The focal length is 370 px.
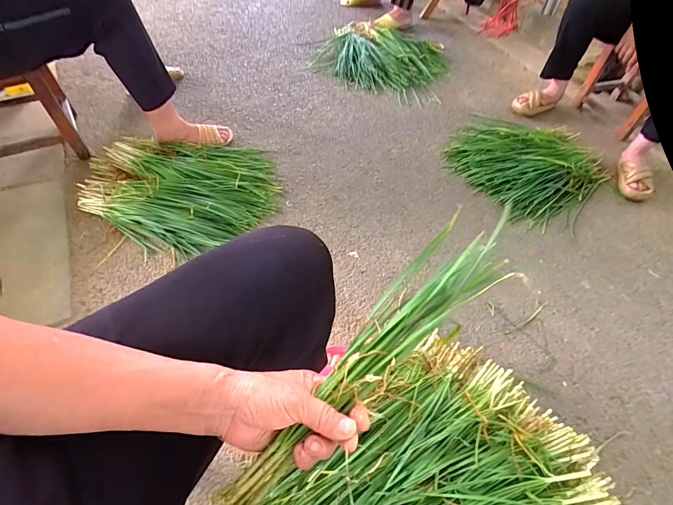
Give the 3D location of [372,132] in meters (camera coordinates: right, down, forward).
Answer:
(0.171, -0.567, 1.752)

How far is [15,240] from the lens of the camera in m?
1.01

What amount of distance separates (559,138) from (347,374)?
1442mm

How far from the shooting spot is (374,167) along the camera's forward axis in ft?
4.88

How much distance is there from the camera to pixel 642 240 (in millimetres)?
1194

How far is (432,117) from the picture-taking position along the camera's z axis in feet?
5.61

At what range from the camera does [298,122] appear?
6.642 ft

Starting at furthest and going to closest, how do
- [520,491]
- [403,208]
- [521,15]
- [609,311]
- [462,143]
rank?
1. [521,15]
2. [462,143]
3. [403,208]
4. [609,311]
5. [520,491]

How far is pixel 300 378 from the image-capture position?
33.5 centimetres

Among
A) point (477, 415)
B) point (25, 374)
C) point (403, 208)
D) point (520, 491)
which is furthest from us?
point (403, 208)

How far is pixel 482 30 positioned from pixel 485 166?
1590 millimetres

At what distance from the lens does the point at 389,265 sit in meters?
1.07

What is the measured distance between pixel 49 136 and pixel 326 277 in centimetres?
135.5

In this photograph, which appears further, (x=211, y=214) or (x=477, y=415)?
(x=211, y=214)

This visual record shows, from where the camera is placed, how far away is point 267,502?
651mm

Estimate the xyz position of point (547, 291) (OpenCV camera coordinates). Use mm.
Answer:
(592, 109, 1041)

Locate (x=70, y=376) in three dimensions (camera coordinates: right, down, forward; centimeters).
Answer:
(-19.7, 9.2, 27.6)

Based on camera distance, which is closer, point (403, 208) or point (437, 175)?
point (403, 208)

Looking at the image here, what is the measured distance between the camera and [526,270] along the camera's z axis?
1084mm

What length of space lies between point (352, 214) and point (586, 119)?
4.254 feet

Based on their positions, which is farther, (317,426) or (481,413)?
(481,413)

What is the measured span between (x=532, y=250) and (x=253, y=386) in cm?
107.7

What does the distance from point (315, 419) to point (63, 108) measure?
1.15 metres
